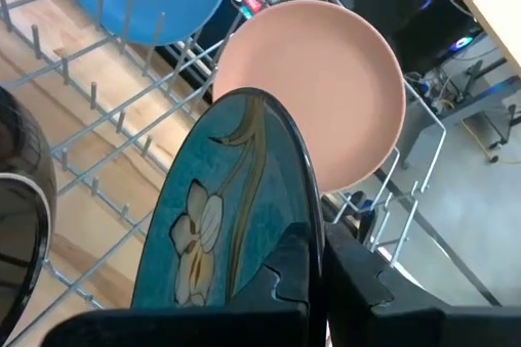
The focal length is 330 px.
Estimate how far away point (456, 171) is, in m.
2.285
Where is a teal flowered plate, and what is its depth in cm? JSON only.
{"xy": [231, 214], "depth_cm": 16.4}
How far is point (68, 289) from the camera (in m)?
0.293
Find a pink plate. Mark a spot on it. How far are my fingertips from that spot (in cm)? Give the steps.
Where the fingertips would meet: at (327, 238), depth ≈ 10.9 cm
Pink plate: at (328, 92), depth ≈ 34.6 cm
Forward = object depth - fingertip depth = 34.6 - 10.9 = 23.7 cm
Right of the fingertips ≈ 2.5 cm
Down from the fingertips ≈ -11.2 cm
Distance = √(forward² + right² + down²) = √(23.7² + 2.5² + (-11.2)²) = 26.3 cm
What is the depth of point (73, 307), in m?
0.293
